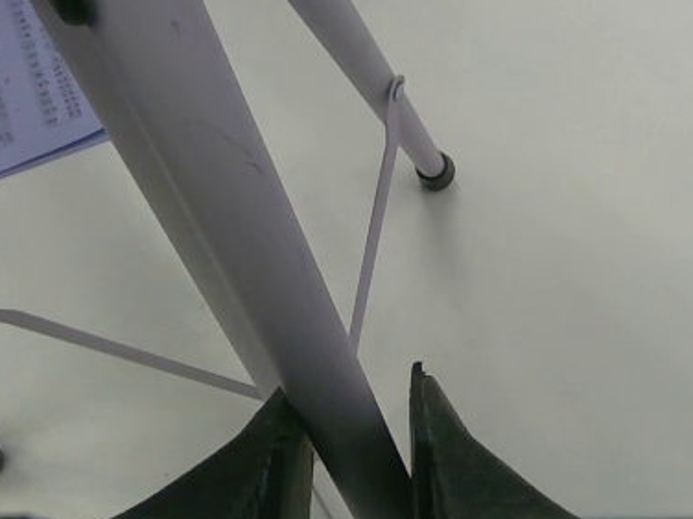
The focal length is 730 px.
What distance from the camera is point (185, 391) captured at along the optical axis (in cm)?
34.9

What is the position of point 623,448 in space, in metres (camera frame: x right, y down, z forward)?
(0.124, 0.085, 0.312)

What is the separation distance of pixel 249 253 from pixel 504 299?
267mm

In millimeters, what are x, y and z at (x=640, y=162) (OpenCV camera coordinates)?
(161, -53, 389)

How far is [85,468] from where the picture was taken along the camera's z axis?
0.335 metres

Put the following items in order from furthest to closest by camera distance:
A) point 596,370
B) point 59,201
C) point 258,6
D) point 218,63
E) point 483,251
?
point 258,6 → point 59,201 → point 483,251 → point 596,370 → point 218,63

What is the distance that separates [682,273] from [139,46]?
1.073ft

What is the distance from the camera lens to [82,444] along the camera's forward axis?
1.120ft

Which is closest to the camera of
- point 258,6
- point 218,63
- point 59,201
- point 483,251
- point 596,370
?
point 218,63

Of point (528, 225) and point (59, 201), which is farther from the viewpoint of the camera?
point (59, 201)

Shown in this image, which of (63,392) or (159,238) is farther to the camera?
(159,238)

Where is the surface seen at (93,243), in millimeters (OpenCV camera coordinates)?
(-136, -8, 398)

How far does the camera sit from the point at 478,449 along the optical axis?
0.101 meters

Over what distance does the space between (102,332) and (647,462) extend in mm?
269

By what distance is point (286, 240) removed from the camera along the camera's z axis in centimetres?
10.9

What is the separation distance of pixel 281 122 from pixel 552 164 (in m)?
0.157

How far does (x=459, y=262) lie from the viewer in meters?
0.369

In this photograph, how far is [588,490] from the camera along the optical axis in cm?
30.5

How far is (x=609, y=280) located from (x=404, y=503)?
25.3 centimetres

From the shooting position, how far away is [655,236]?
365mm

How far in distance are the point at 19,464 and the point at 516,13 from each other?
0.378 metres

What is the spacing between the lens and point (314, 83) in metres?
0.441

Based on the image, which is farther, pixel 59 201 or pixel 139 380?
pixel 59 201
